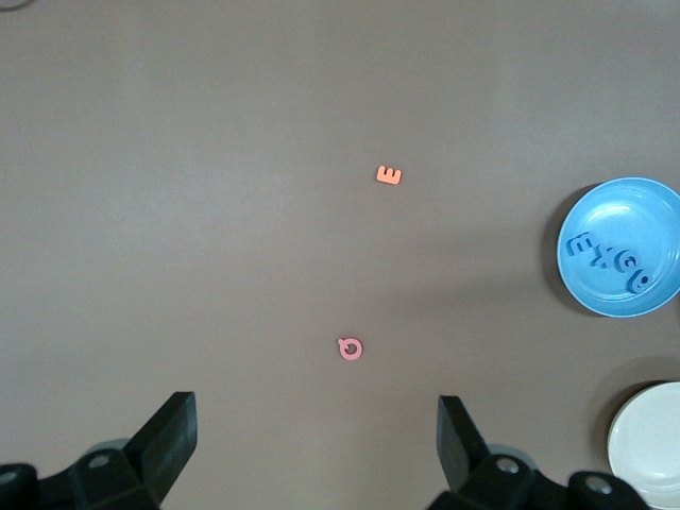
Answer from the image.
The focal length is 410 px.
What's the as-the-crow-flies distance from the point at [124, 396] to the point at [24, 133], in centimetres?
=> Straight line: 41.1 centimetres.
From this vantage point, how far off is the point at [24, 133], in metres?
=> The camera is 0.584 metres from the point at [24, 133].
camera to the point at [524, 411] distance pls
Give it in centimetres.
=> Estimated at 62.7 centimetres.
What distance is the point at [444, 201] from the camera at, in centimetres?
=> Depth: 59.5 centimetres.
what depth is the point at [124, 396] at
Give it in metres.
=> The depth is 0.624 metres.
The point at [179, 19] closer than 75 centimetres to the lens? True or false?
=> True.
